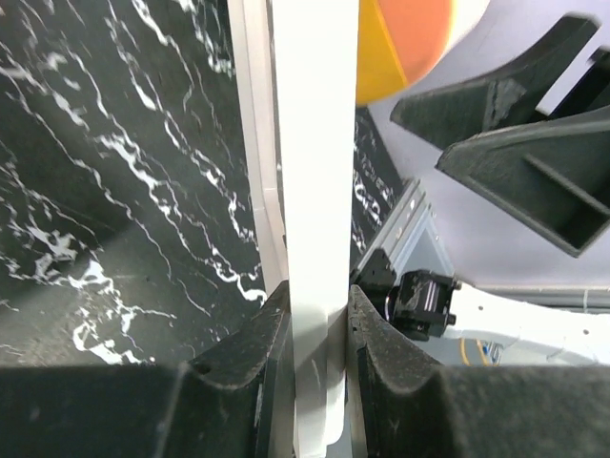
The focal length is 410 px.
**Question:** Tell me how far into the scene the surface at column 398, row 365 sits, measured from the camera.
**Answer:** About 7.7 centimeters from the camera.

**Question:** the depth at the surface at column 251, row 258?
**Answer:** Roughly 48.5 centimeters from the viewpoint.

**Question:** Could you estimate how far the surface at column 204, row 284 is from the camera?
**Answer:** 43.7 centimeters from the camera.

**Question:** Check whether the distance from the camera to the surface at column 447, row 263 exceeds 100 centimeters. Yes or no?
**Answer:** No.

**Question:** Would you say the surface at column 462, row 152 or the surface at column 431, row 174 is farther from the camera?
**Answer:** The surface at column 431, row 174 is deeper.

**Question:** Let me know the depth of the surface at column 339, row 259.
**Answer:** Roughly 10.1 centimeters.

**Question:** Could you work out the distance between the surface at column 339, row 259 and the surface at column 447, row 263?
**Answer:** Best guess: 80.8 centimeters.

**Question:** distance the surface at column 251, row 258 and the surface at column 398, row 365
**Answer:** roughly 41.6 centimeters

